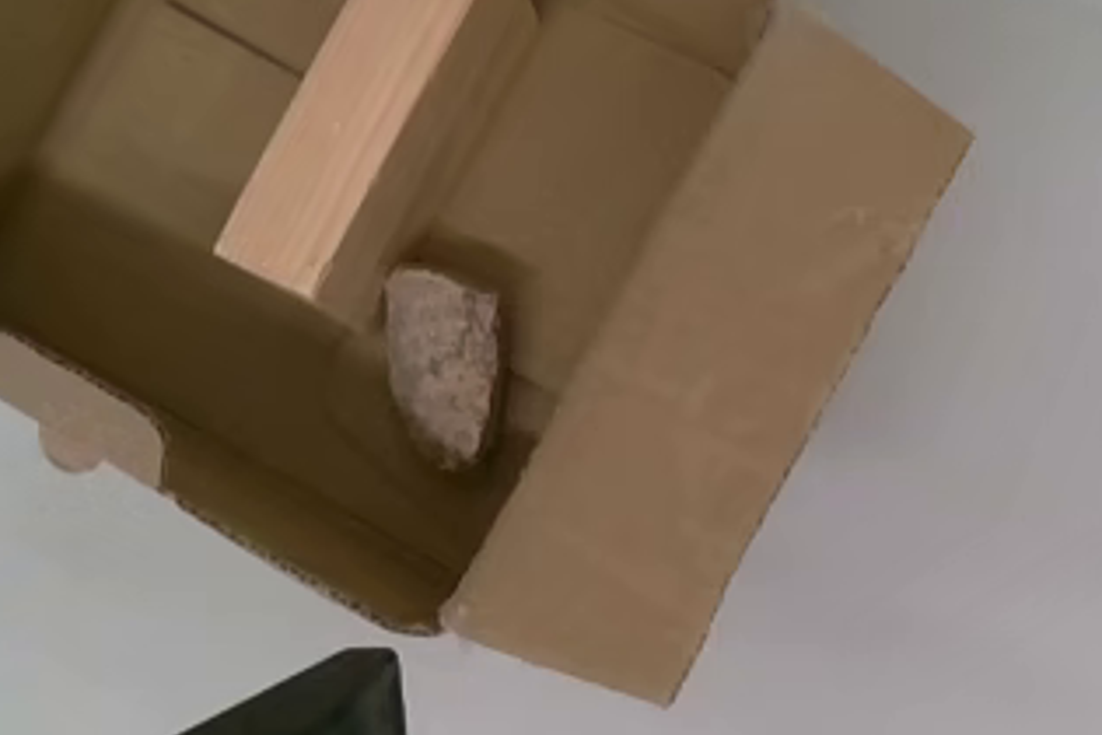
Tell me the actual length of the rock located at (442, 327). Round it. about 6 centimeters
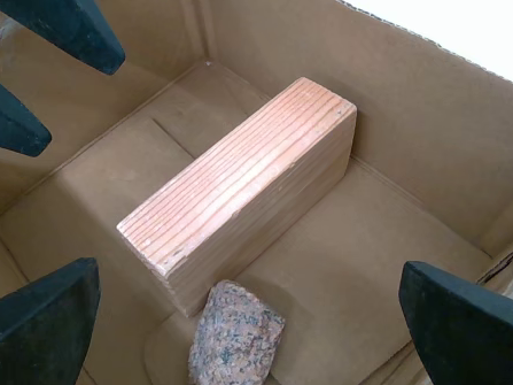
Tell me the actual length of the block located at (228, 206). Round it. about 12 centimeters
